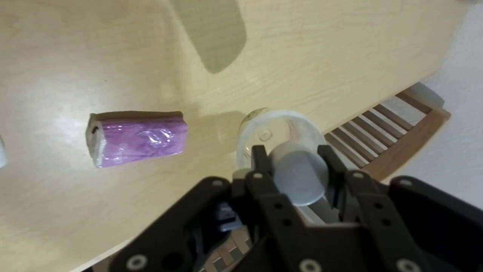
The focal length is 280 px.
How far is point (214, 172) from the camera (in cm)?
49.6
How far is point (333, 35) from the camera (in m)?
0.496
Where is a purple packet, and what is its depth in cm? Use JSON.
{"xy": [125, 141], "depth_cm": 33.3}
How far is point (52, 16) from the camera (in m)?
0.249
